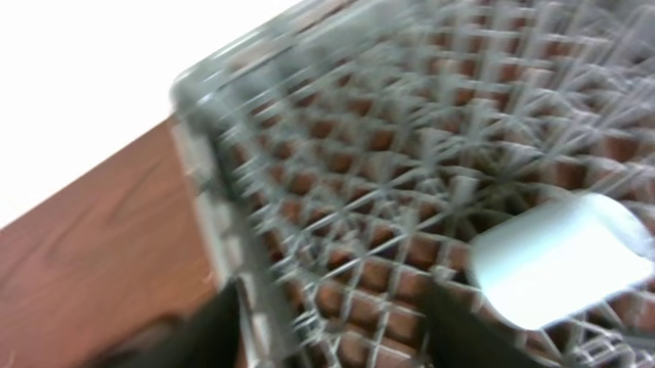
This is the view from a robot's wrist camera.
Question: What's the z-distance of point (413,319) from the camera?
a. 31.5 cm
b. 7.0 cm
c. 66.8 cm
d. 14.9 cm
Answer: a

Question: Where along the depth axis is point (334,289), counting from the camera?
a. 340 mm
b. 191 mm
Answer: a

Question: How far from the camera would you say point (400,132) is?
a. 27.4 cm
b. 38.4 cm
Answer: b

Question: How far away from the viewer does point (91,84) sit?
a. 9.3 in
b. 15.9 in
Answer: b

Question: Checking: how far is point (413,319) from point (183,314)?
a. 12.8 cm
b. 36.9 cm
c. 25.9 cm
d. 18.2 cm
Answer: c

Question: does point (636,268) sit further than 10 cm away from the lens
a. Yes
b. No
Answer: a

